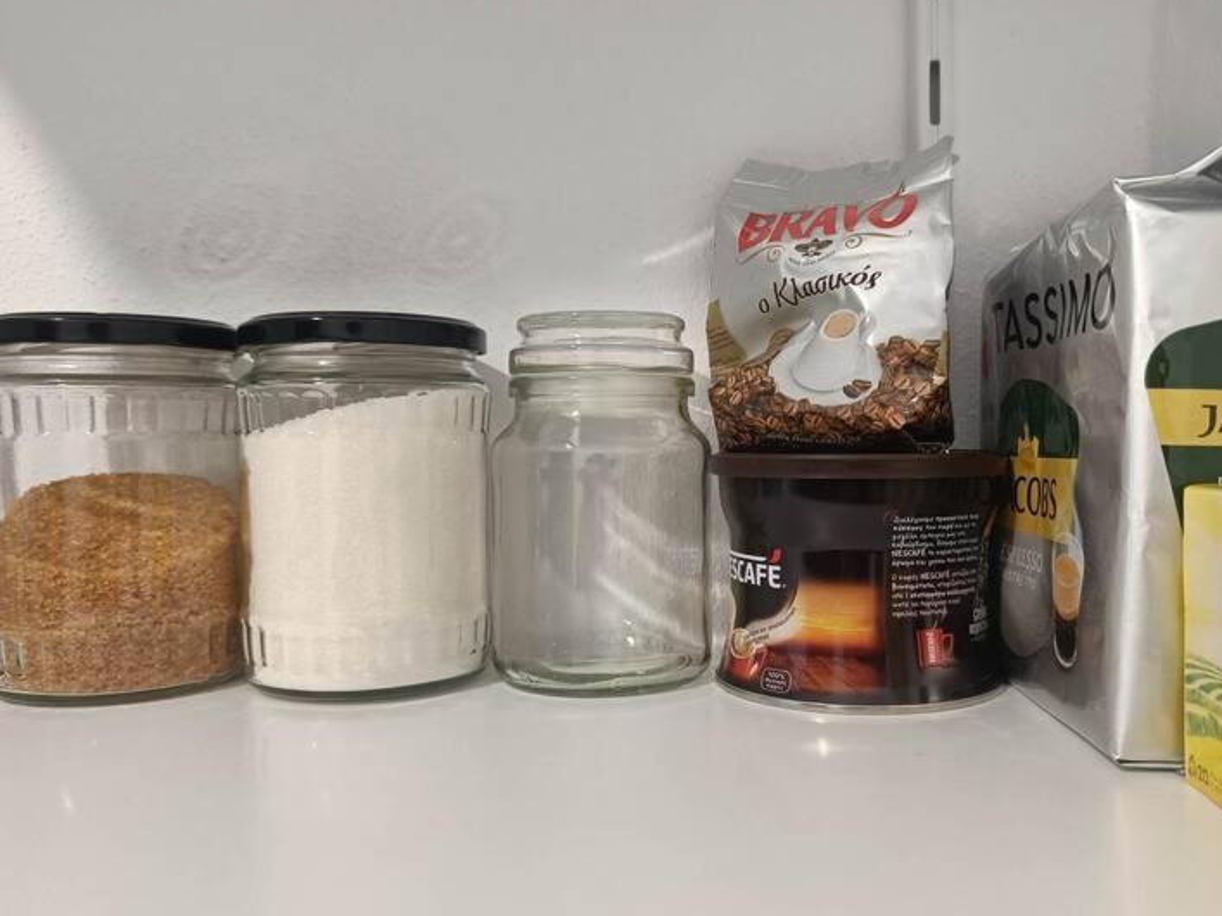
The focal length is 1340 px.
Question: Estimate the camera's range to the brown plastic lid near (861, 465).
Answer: 416 mm

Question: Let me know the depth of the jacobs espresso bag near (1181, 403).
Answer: 363 mm

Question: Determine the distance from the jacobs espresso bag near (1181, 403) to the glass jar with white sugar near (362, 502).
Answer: 251 mm

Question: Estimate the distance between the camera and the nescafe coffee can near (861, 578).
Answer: 422 mm

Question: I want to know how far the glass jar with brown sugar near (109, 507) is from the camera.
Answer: 440 mm

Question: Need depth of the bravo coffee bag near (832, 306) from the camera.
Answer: 443 mm

